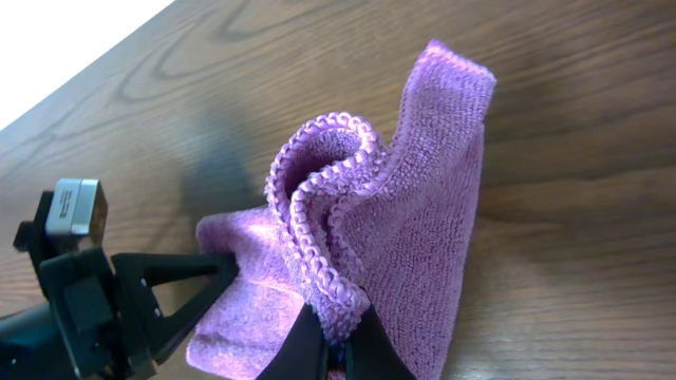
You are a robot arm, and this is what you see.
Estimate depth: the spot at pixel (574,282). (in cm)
15.4 cm
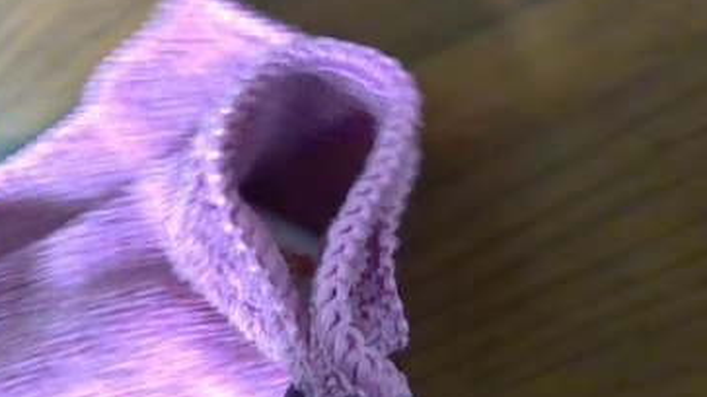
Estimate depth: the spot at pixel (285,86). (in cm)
9.8 cm
